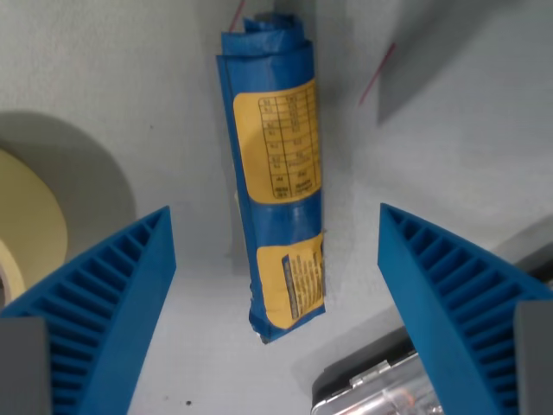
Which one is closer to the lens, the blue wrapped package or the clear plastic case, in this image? The blue wrapped package
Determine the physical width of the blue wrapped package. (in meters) Roughly 0.037 m
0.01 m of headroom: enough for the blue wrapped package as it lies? No
